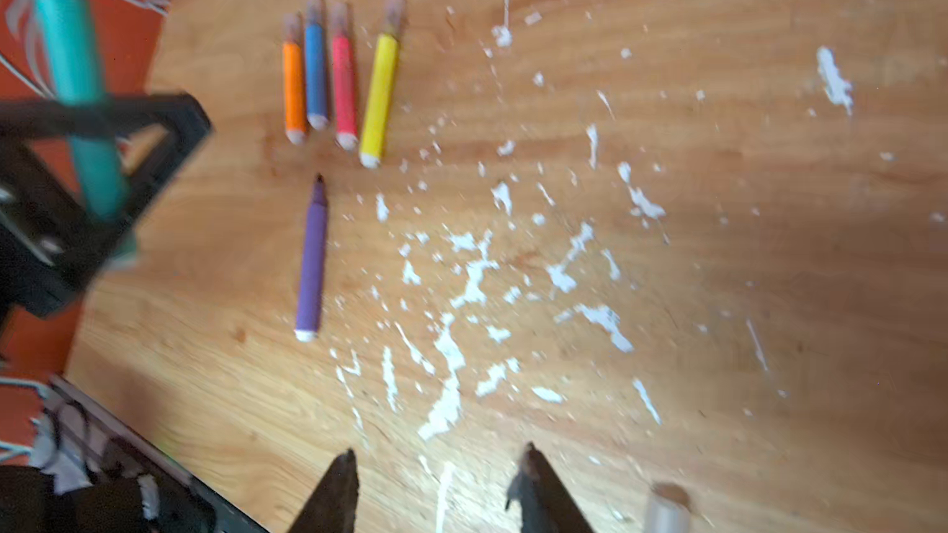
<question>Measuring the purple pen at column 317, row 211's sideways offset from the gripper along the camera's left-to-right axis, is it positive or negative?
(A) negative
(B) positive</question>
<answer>(A)</answer>
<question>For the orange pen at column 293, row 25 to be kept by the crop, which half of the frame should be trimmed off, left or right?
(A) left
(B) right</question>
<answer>(B)</answer>
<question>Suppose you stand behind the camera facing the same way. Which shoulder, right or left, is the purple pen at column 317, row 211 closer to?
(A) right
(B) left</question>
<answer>(B)</answer>
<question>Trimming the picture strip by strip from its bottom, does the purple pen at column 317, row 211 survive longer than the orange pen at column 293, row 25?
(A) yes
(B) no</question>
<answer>(B)</answer>
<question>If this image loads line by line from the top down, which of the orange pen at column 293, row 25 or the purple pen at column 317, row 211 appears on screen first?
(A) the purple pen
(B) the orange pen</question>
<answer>(B)</answer>
